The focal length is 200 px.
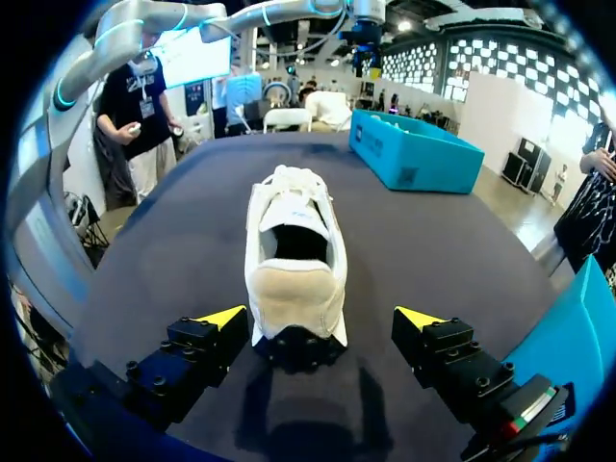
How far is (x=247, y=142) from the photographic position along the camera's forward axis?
708 mm

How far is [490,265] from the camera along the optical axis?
273 mm

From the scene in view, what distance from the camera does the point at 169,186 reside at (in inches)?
17.07

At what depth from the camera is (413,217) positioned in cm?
36.5

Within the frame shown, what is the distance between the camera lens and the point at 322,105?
78.40 inches

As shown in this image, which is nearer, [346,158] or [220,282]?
[220,282]

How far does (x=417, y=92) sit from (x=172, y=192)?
762.8 cm

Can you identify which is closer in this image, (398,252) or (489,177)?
(398,252)

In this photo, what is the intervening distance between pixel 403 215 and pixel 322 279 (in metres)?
0.305

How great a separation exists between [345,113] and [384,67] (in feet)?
21.032

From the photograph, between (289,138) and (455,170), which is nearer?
(455,170)

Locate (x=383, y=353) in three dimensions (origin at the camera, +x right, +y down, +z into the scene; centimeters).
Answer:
(6.4, 12.1, 17.7)

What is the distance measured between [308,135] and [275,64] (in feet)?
16.830

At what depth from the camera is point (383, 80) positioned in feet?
16.779

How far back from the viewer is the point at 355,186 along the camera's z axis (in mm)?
443

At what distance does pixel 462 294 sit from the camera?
0.759ft

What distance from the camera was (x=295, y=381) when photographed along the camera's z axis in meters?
0.153

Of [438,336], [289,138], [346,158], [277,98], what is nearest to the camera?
[438,336]

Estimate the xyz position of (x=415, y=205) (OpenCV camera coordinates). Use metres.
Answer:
(0.201, -0.067, 0.400)

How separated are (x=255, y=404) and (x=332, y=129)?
2381 mm

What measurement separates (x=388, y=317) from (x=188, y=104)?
17.815 ft

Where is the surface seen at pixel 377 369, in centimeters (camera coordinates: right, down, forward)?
(5.6, 13.1, 16.4)

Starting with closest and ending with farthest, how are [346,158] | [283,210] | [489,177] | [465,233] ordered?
[283,210], [465,233], [346,158], [489,177]
